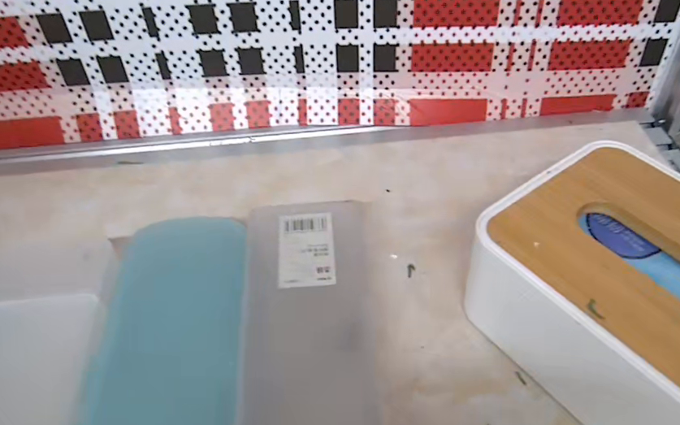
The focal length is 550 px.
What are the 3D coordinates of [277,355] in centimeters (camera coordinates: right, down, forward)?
(-3.2, 7.1, 28.2)

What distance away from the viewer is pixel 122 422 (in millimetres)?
260

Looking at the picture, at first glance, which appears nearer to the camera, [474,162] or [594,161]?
[594,161]

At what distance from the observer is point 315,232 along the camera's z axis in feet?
1.113

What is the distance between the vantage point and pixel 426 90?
0.479 m

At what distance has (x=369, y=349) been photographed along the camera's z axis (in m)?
0.281

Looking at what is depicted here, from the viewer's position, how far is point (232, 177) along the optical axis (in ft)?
1.360

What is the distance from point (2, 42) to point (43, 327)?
242mm

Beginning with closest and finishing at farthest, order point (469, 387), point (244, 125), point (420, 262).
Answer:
point (469, 387) < point (420, 262) < point (244, 125)

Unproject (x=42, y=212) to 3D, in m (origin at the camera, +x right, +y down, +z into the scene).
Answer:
(-0.205, 0.003, 0.393)

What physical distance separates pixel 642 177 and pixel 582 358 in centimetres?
11.6

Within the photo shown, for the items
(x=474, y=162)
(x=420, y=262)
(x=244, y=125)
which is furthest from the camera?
(x=244, y=125)

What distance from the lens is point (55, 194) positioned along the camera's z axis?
1.333 ft

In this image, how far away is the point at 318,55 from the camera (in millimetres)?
466

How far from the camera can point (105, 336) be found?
30.1cm

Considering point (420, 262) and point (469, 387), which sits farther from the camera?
point (420, 262)

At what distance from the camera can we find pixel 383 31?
1.484 ft

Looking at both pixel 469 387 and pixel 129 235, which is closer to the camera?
pixel 469 387

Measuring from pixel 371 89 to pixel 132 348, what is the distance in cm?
28.5

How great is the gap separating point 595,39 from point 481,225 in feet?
0.846

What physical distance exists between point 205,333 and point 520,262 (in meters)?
0.170

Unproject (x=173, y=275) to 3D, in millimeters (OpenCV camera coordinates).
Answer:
(-99, 37, 330)

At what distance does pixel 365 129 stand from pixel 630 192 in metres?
0.244
